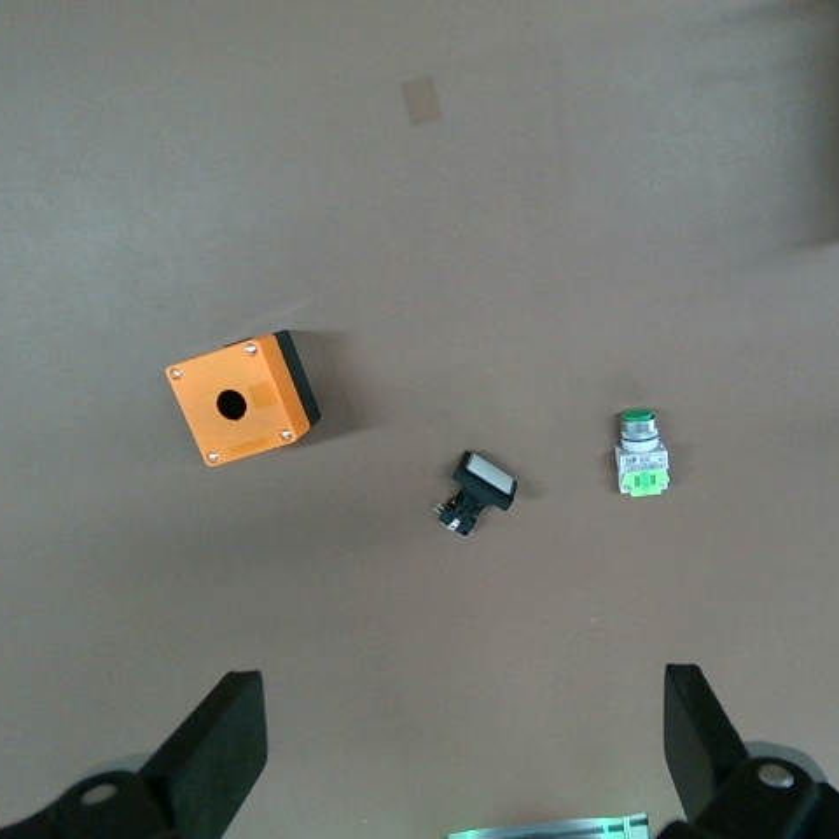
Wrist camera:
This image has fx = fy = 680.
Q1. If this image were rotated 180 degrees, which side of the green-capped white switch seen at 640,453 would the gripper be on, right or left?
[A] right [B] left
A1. A

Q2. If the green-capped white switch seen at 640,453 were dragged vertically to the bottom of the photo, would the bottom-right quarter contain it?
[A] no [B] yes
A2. B

